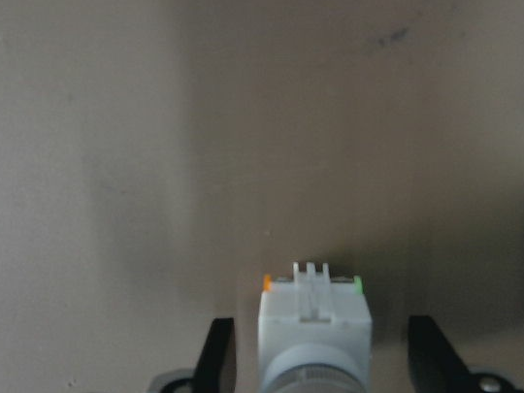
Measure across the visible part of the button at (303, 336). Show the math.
Physical size ≈ 3.0 cm
Opposite edges: (257, 336), (371, 336)
Size in the image = 371 − 257 = 114 px
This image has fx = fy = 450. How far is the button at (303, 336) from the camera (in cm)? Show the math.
Distance = focal length × physical size / size in the image = 450 × 3.0 / 114 = 11.8 cm
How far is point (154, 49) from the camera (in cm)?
13.4
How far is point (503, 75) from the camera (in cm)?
13.5
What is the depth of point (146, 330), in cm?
15.7
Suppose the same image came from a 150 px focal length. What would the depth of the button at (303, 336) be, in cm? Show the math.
Distance = focal length × physical size / size in the image = 150 × 3.0 / 114 = 3.9 cm
